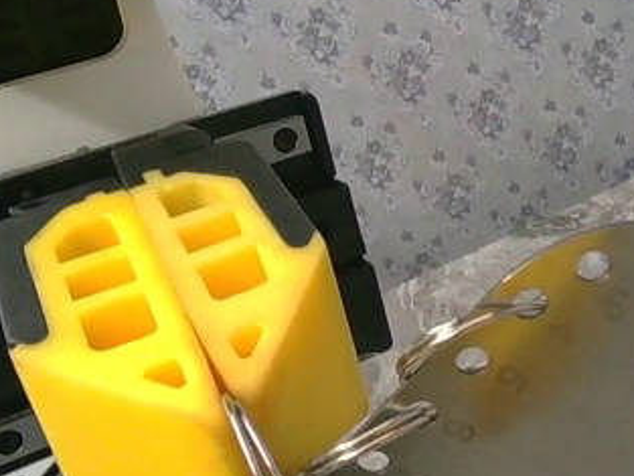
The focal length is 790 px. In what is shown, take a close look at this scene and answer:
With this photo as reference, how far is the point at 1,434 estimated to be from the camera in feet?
0.599

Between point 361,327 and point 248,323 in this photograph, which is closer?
point 248,323

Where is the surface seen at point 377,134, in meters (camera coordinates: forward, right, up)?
(0.727, 0.057, 0.095)

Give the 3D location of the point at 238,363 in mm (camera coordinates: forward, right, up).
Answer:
(112, -11, -17)

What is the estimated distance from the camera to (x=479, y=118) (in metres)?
0.732

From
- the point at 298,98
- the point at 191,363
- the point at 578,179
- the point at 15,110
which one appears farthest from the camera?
the point at 578,179

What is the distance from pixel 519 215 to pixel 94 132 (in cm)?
65.3

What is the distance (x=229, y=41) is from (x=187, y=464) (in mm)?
601

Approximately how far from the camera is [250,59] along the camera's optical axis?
2.247 feet

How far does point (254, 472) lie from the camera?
107 mm

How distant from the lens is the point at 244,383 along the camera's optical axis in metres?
0.109

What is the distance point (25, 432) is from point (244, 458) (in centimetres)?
9.5

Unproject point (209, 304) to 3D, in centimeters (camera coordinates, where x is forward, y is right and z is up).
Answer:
(12.2, -1.6, -1.0)

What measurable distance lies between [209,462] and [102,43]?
0.091 m

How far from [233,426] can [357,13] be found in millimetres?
615

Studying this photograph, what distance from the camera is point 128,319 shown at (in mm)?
126

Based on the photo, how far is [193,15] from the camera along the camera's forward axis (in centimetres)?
66.5

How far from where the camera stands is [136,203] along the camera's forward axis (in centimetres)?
14.7

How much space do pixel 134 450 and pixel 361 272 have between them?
0.299ft

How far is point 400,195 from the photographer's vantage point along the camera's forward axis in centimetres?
75.5

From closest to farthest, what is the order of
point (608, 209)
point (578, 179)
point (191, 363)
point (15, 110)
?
point (191, 363) → point (15, 110) → point (608, 209) → point (578, 179)

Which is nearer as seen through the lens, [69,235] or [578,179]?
[69,235]

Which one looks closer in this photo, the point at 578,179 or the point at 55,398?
the point at 55,398
